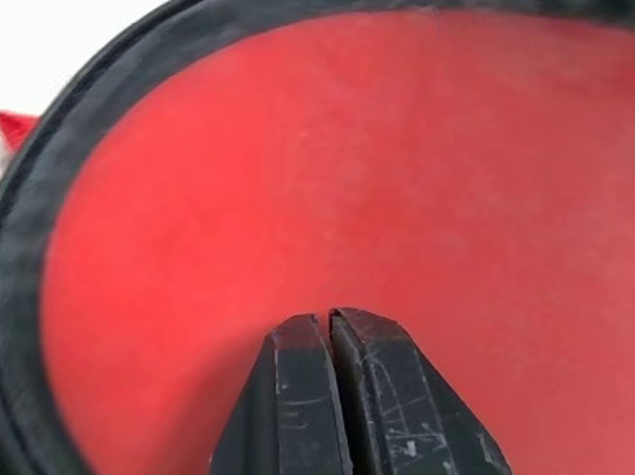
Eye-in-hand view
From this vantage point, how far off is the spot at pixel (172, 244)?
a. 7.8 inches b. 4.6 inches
b.
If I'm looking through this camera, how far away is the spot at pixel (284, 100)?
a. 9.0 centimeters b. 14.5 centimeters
b.
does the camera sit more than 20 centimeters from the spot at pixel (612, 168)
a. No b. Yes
a.
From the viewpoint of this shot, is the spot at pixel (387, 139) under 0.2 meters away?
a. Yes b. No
a.
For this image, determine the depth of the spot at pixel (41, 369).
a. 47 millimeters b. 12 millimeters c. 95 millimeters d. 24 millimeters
c.
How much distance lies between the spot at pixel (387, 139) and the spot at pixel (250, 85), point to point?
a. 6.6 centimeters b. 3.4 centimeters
b.
